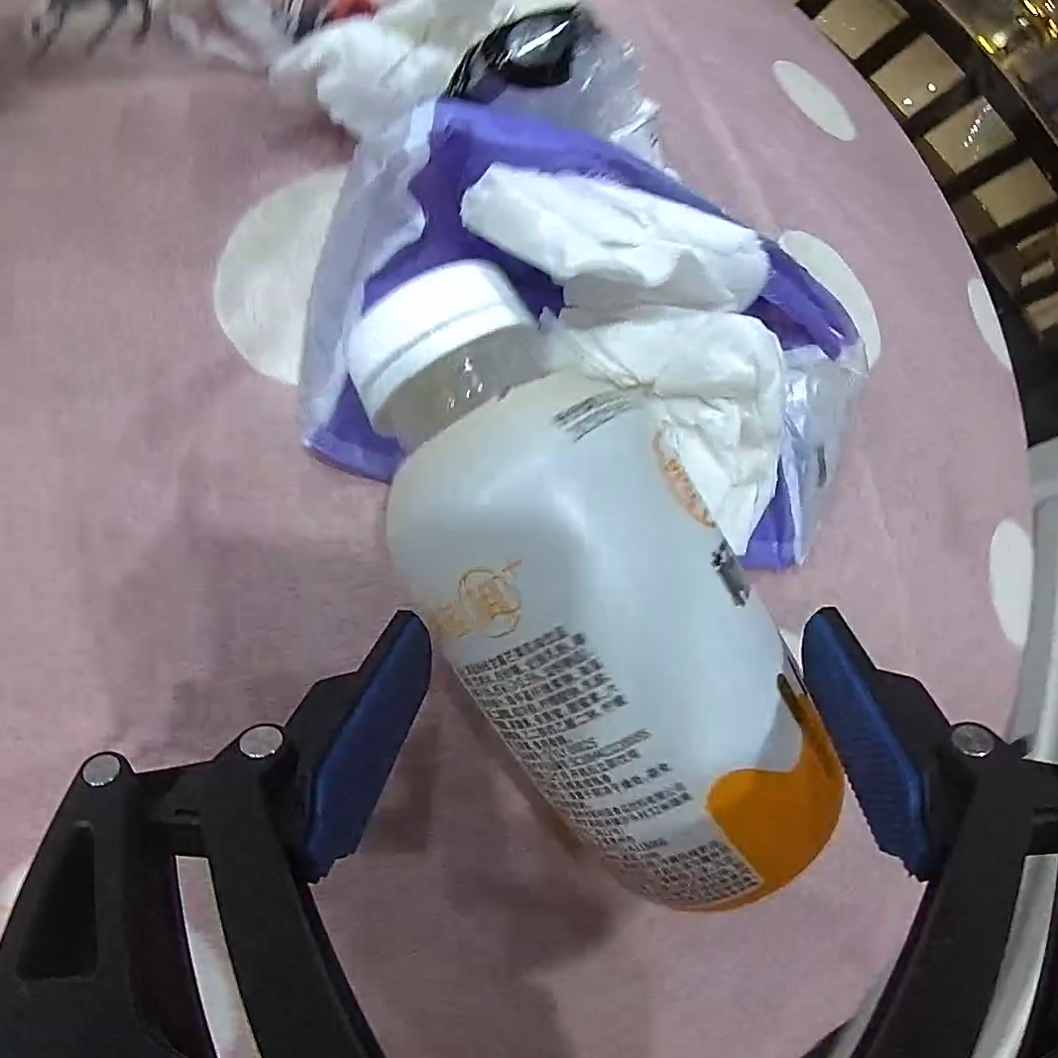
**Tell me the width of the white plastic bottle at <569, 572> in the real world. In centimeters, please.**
Close to 5.5 cm.

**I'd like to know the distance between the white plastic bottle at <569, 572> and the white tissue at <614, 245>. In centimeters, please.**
6.3 cm or so.

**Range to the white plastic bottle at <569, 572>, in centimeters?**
Depth: 9.6 cm.

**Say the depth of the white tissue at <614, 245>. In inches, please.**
It's 4.5 in away.

